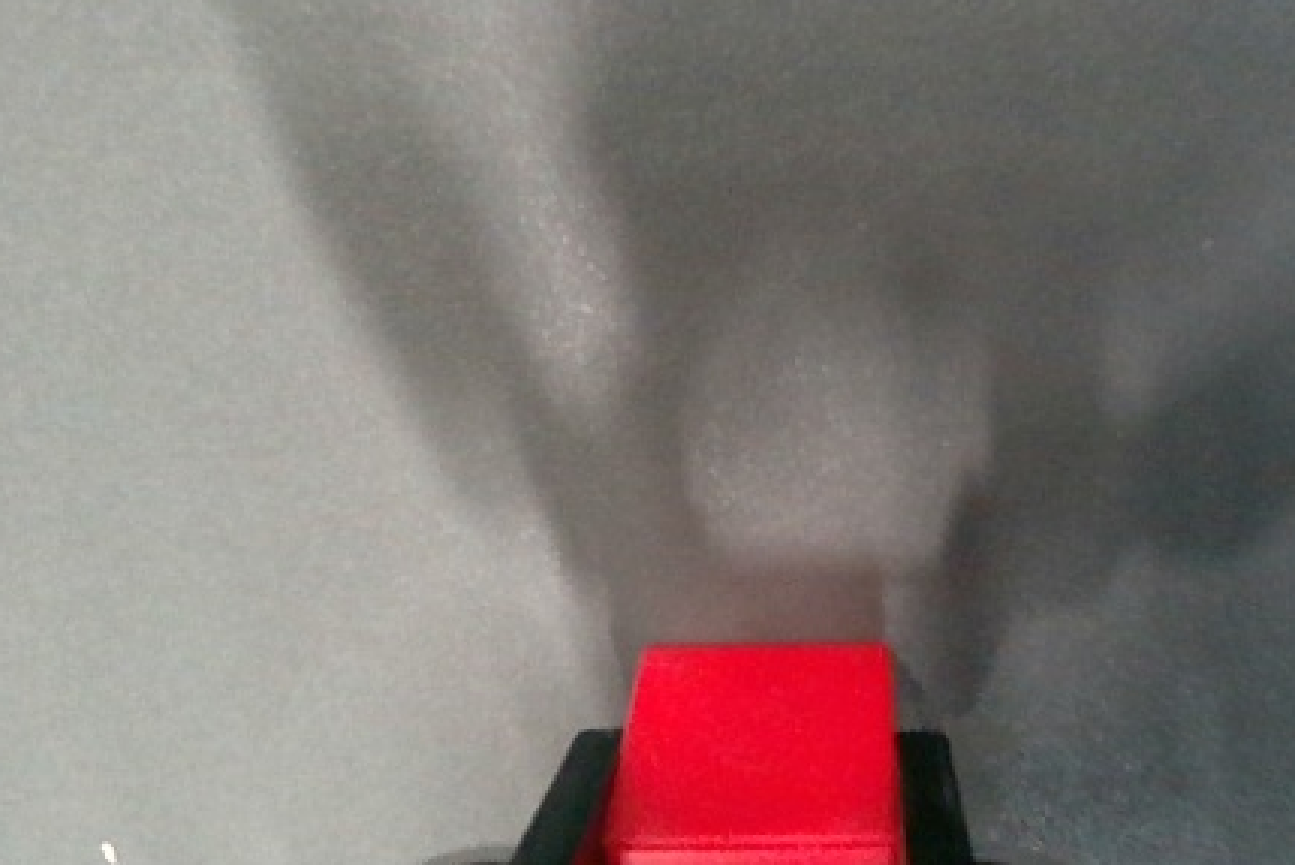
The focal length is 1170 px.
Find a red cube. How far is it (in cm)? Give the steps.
Position in the image: (751, 836)
Opposite edges: (606, 842), (904, 835)
Size in pixels = sqrt((904 - 606)^2 + (842 - 835)^2) = 298 px
Physical size: about 3.3 cm
Depth = focal length * physical size / size in pixels = 1170 * 3.3 / 298 = 13.0 cm
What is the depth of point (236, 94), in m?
0.125
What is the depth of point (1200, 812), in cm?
17.6
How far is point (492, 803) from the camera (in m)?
0.179
